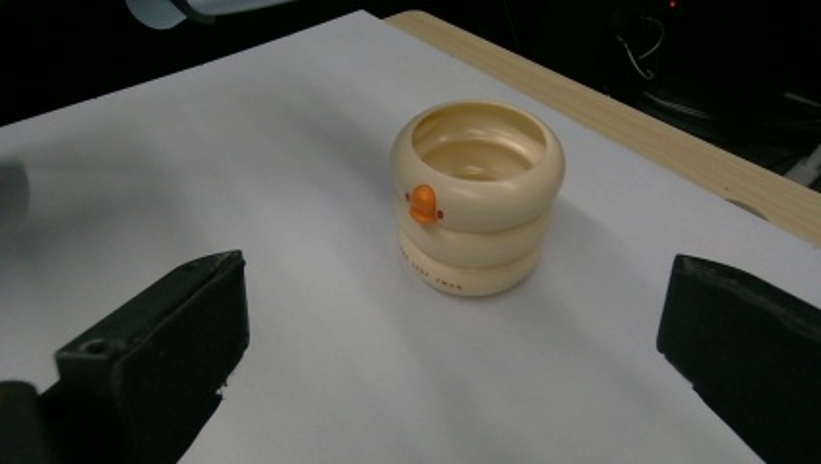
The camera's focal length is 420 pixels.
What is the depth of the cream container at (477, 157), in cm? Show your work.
True size ≈ 12.6 cm
Edge pixels: (477, 101), (477, 294)
Size in pixels = 294 - 101 = 193 px
Depth = focal length * true size / size in pixels = 420 * 12.6 / 193 = 27.4 cm
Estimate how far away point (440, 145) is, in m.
0.278
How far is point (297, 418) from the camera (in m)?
0.241
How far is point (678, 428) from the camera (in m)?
0.229
